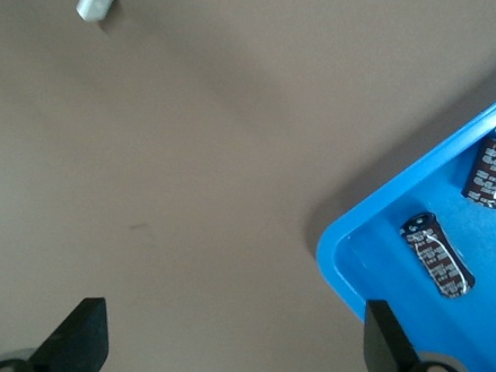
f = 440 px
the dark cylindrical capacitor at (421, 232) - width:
2.4 centimetres
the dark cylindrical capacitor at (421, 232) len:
6.6 centimetres
